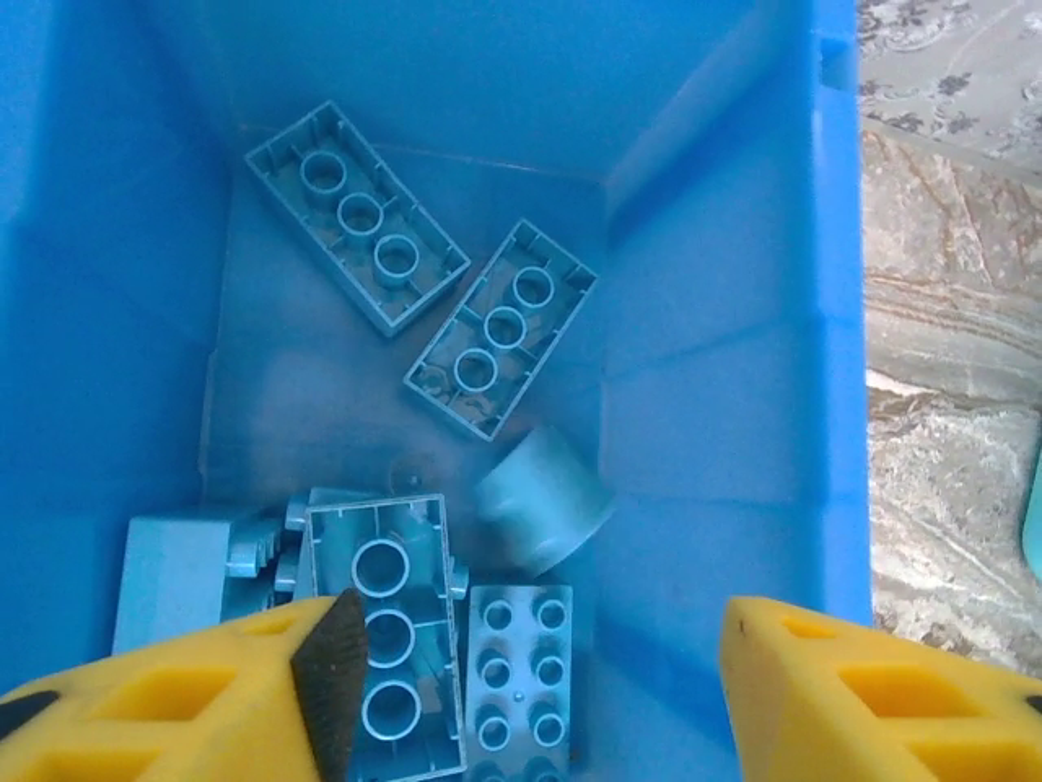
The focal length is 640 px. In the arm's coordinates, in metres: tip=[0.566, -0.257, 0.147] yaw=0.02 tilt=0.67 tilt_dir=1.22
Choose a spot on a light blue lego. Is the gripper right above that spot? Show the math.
Light blue lego: pixel (375, 240)
Spot straight below the gripper: (465, 580)
Offset right in the picture ≈ -0.024 m
Offset up in the picture ≈ 0.098 m
Picture right, in the arm's axes = (cos(yaw), sin(yaw)) = (cos(0.02), sin(0.02)) = (1.000, 0.020)
Picture up, in the arm's axes = (-sin(yaw), cos(yaw)) = (-0.020, 1.000)
Move = offset right × picture right + offset up × picture up = -0.024 × (1.000, 0.020) + 0.098 × (-0.020, 1.000) = (-0.026, 0.098) m
Target = tip + move = (0.566, -0.257) + (-0.026, 0.098) = (0.540, -0.159) m
Length of the move = √((-0.026)² + 0.098²) = 0.101 m
Lined up (within 0.02 m)? 0.101 ≥ 0.02, so no
